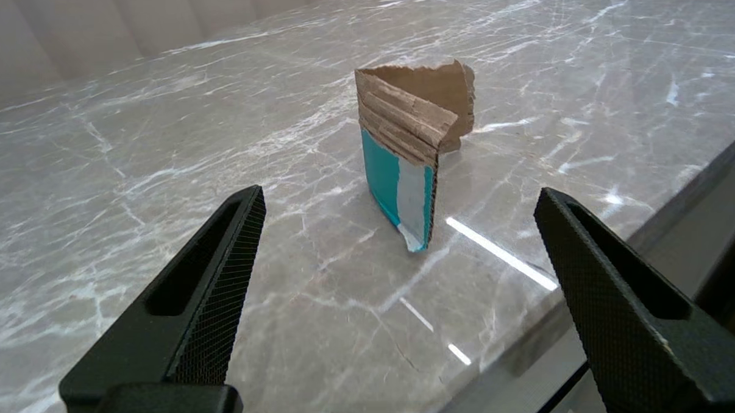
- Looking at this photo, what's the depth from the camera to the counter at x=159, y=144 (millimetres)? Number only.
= 307
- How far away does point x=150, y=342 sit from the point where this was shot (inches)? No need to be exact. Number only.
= 3
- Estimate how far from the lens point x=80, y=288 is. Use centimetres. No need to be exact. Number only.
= 19
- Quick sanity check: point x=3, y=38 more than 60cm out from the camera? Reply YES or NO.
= NO
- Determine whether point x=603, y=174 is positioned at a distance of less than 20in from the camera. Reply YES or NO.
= YES
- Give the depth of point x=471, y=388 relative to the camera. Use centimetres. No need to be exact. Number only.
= 13
